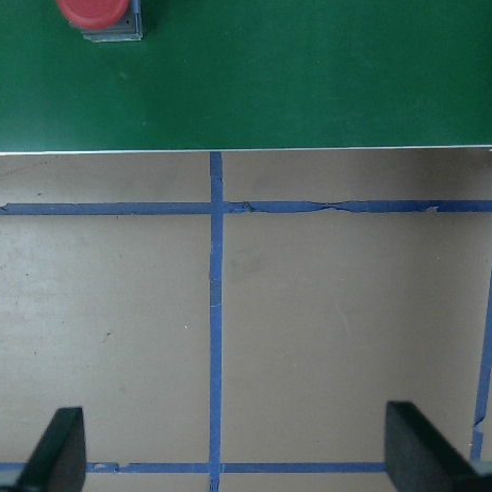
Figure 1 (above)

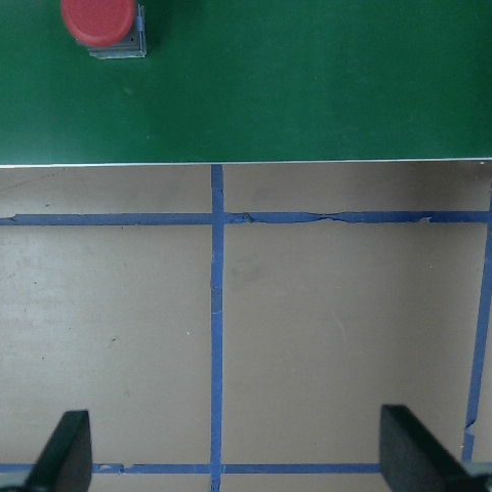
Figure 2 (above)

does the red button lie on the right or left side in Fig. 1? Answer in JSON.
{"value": "left"}
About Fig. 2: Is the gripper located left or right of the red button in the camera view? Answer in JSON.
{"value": "right"}
